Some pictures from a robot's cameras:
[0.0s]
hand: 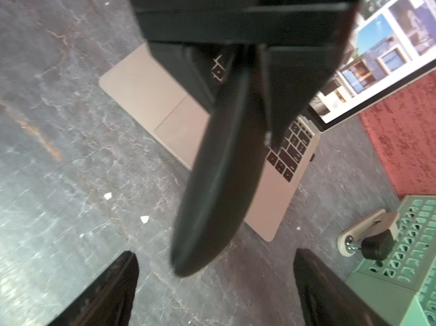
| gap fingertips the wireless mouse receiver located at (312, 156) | 12.6 inches |
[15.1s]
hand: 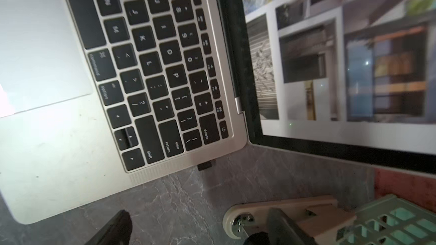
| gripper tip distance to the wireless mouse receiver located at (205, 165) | 3.1 inches |
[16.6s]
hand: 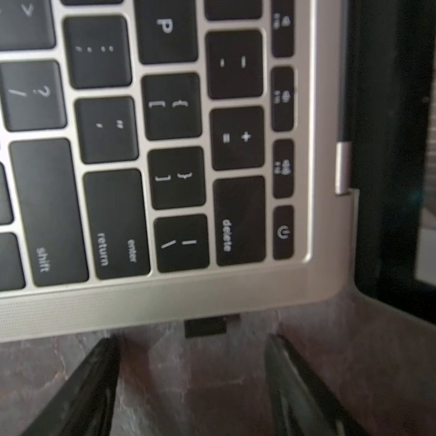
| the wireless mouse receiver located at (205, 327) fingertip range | 0.4 inches |
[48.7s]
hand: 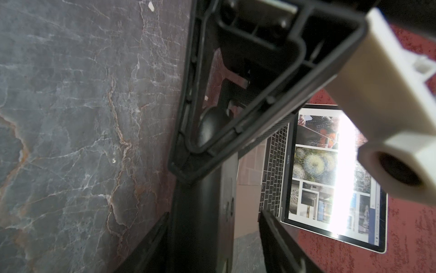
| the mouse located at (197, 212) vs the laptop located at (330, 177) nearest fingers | the mouse |
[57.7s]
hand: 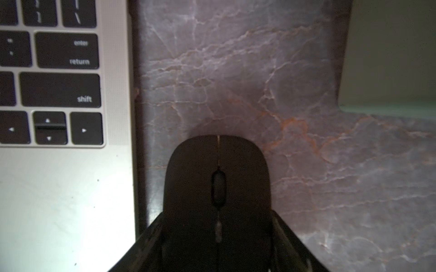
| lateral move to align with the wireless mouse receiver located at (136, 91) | 1.8 inches left |
